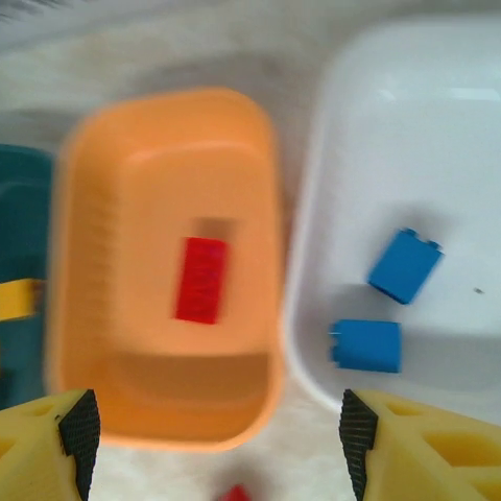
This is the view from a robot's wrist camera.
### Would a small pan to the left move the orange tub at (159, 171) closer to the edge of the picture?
no

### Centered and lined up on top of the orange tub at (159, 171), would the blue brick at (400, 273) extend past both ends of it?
no

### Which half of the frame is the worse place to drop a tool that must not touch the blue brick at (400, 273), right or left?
right

